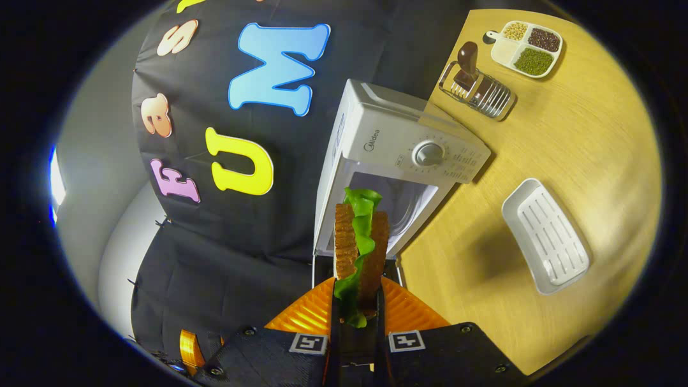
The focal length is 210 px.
Measured from the camera, the surface at (420,69) is 396 mm away.
Measured from the camera, the surface at (338,261) is 119 mm away.
Measured from the camera, the surface at (238,268) is 1040 mm away.
Measured from the camera, the surface at (481,234) is 273 mm away.
Measured from the camera, the surface at (204,108) is 512 mm away.
Measured from the camera, the surface at (277,215) is 847 mm away.
The actual distance between the surface at (407,226) and the surface at (238,268) is close to 1080 mm.
